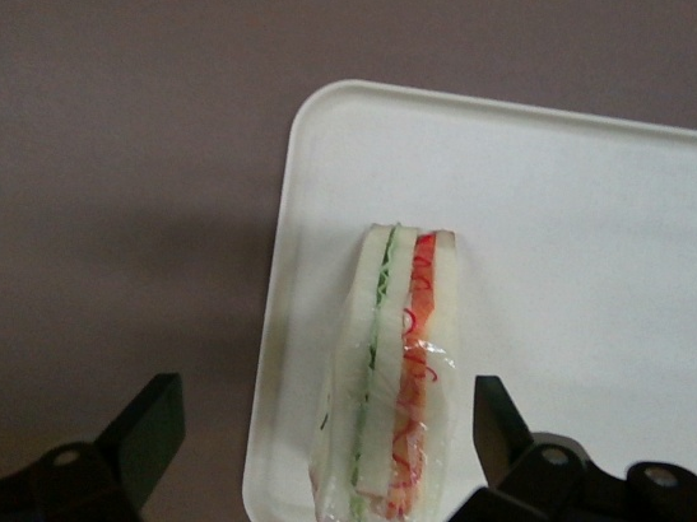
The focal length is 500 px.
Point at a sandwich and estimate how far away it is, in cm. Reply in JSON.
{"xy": [398, 374], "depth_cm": 20.4}
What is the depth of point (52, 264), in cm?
28.7
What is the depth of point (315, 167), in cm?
27.7
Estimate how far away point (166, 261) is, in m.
0.285
